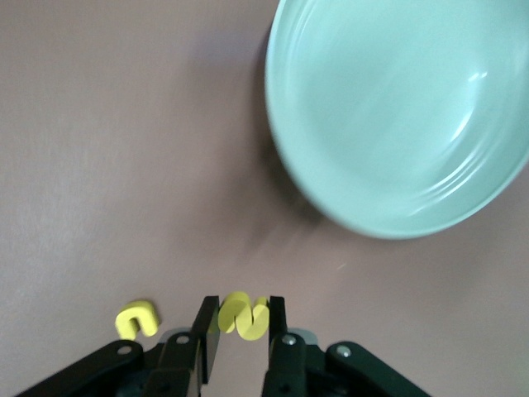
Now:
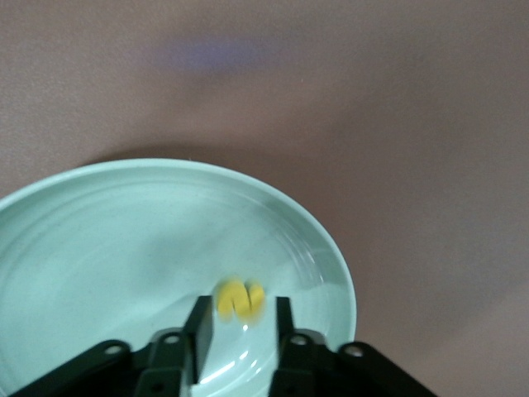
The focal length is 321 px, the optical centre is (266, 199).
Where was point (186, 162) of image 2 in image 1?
out of view
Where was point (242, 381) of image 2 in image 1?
[468, 124]
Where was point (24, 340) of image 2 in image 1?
[312, 102]
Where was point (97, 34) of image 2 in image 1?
out of view
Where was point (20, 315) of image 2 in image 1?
[307, 79]
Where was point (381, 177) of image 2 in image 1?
out of view
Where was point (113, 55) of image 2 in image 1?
out of view
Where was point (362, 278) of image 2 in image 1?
out of view
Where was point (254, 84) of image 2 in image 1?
out of view
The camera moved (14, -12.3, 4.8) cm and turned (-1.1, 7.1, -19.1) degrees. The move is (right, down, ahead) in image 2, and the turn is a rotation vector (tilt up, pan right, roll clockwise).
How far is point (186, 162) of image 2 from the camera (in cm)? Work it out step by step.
Same point in image 1: out of view, so can't triangulate
Depth ≈ 12.6 cm
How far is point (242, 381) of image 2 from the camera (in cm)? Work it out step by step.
Same point in image 1: (468, 124)
Lens distortion: small
Without the rotation = (468, 124) rotated by (1.1, -7.1, 19.1) degrees = (430, 182)
Shift in y = 182 - 381 = -199 px
Pixels from centre = 182 - 199 = -17 px
Depth = (focal length × move down - pixels from centre × move ahead) / shift = (321 × (-12.3) - (-17) × 4.8) / (-199) = (-3948.3 - (-81.6)) / (-199) = -3866.7 / (-199) = 19.4 cm
